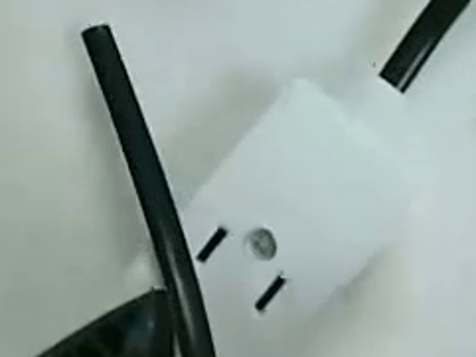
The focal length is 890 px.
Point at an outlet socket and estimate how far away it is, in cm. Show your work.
Position in the image: (297, 206)
Edges: (220, 163), (352, 279)
Span in pixels = sqrt((352 - 220)^2 + (279 - 163)^2) = 176 px
Actual span: about 3.1 cm
Distance = focal length * actual span / span in pixels = 890 * 3.1 / 176 = 15.7 cm
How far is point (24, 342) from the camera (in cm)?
18.0
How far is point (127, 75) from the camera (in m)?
0.169
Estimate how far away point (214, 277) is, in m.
0.158
